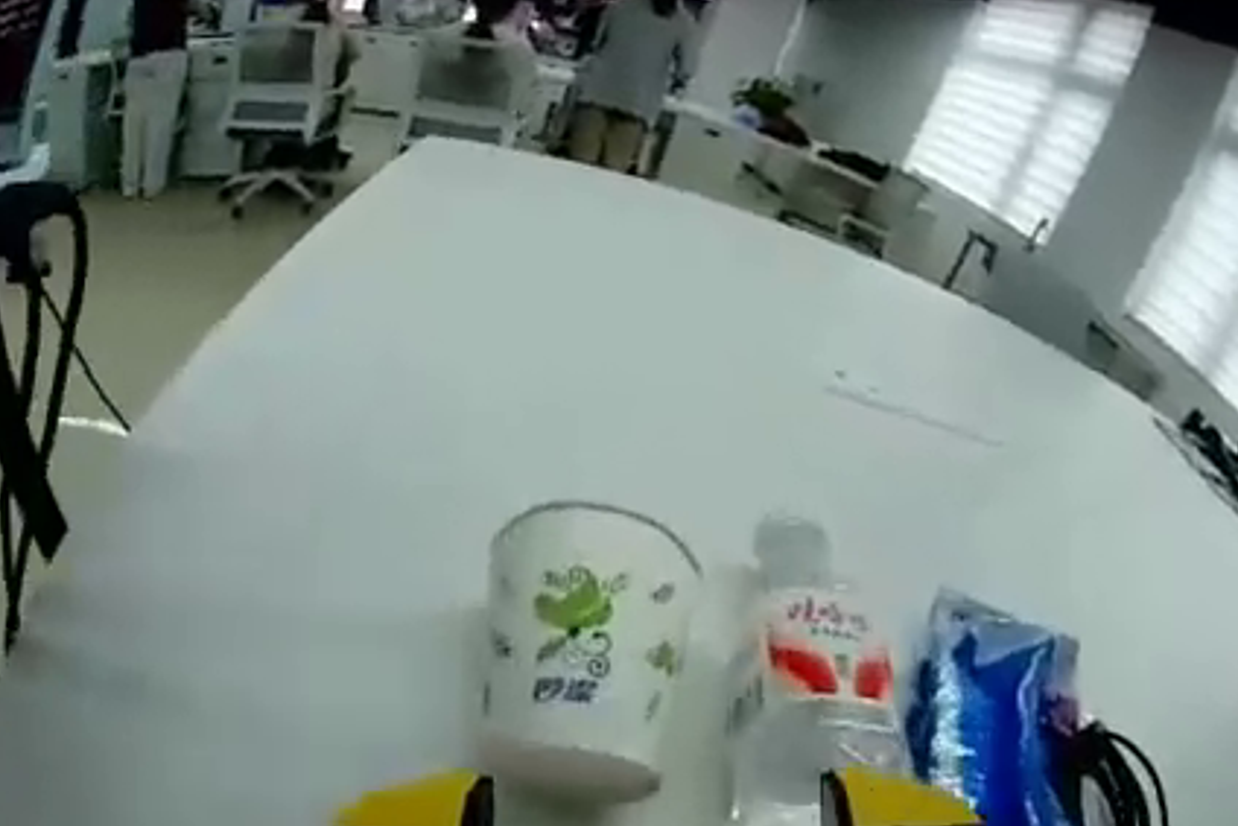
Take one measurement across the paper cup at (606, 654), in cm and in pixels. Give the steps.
True span ≈ 5.7 cm
Opposite edges: (489, 630), (678, 669)
Span in the image = √((678 − 489)² + (669 − 630)²) = 193 px
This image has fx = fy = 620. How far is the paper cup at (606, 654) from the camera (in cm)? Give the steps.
Depth = focal length × true span ÷ span in the image = 620 × 5.7 ÷ 193 = 18.3 cm
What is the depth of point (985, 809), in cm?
20.0
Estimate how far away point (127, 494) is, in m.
0.204
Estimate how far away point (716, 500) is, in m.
0.334
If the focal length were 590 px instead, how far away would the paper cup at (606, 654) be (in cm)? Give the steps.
Depth = focal length × true span ÷ span in the image = 590 × 5.7 ÷ 193 = 17.4 cm
